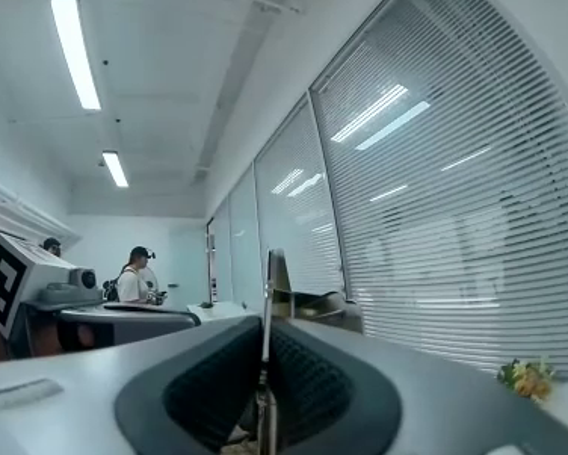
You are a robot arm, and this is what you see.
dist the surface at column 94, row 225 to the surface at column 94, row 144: 1.97 m
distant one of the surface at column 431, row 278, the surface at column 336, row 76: the surface at column 336, row 76
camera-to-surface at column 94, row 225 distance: 4.11 m
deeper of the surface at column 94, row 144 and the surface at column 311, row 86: the surface at column 94, row 144
